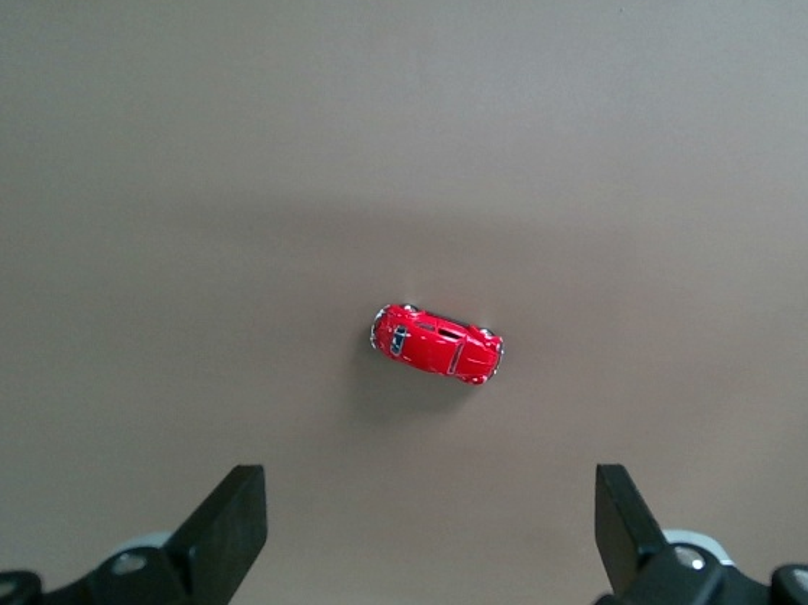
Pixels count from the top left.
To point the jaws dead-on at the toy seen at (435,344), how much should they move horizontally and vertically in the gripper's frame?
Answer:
0.015 m left and 0.028 m down.
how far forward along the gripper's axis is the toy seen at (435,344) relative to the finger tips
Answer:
About 0.288 m.
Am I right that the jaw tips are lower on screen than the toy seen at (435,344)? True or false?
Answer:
True.
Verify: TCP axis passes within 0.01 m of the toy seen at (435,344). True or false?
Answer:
False.
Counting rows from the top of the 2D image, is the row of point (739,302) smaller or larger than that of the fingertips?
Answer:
Smaller.
